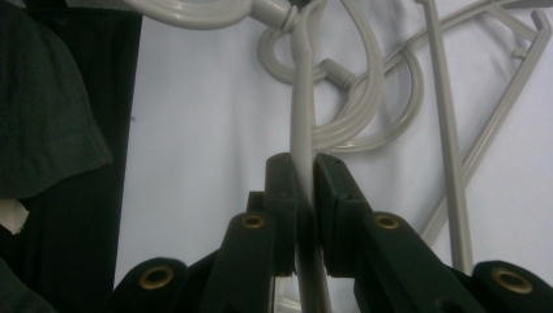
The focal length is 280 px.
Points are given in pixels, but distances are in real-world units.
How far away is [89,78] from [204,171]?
0.19 metres

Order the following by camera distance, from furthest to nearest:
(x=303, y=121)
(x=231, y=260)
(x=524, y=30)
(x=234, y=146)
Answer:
(x=524, y=30) > (x=234, y=146) > (x=303, y=121) > (x=231, y=260)

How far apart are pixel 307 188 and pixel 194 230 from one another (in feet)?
0.33

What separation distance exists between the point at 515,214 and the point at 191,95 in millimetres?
248

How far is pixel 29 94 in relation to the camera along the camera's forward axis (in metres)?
0.25

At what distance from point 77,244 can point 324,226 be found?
23.1cm

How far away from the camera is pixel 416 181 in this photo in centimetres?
20.0

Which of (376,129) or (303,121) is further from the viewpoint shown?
(376,129)

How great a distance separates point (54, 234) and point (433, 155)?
12.02 inches

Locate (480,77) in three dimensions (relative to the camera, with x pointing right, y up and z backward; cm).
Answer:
(17.4, 6.8, -23.8)

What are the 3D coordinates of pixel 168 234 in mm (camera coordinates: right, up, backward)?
(-65, -47, -172)

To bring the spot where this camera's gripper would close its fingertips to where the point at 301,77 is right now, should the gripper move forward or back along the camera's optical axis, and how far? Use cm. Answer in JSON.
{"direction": "forward", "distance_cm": 2.5}

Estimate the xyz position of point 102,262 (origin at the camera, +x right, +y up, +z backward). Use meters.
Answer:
(-0.139, -0.084, -0.225)

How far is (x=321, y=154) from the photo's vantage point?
115mm

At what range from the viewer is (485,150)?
213 millimetres

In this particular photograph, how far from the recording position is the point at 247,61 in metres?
0.22

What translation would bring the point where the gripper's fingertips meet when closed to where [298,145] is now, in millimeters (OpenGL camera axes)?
(0, 13, -5)

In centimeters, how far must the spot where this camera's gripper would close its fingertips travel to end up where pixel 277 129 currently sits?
9.5

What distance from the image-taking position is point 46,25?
0.29m

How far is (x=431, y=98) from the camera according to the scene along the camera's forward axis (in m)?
0.23

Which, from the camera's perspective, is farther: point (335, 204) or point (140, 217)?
point (140, 217)

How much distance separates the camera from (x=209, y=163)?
0.19m

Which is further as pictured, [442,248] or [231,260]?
[442,248]

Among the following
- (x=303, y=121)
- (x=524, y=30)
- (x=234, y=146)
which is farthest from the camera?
(x=524, y=30)

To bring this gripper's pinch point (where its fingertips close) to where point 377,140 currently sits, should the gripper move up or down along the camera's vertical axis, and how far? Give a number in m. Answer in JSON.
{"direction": "up", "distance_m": 0.021}

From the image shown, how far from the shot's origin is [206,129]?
19.7 cm
